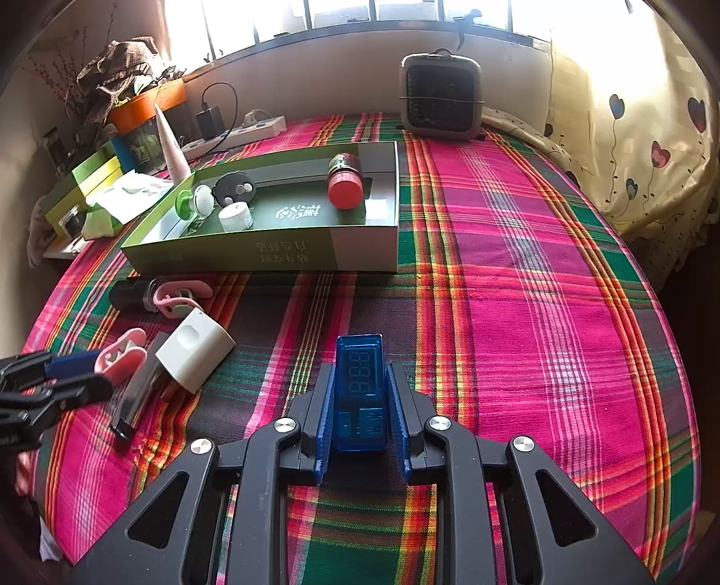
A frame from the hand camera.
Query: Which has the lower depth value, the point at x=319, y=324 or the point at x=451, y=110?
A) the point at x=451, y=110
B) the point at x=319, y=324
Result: B) the point at x=319, y=324
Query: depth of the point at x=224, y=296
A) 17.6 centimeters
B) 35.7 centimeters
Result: A) 17.6 centimeters
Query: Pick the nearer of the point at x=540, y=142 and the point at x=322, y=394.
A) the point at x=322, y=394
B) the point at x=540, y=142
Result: A) the point at x=322, y=394
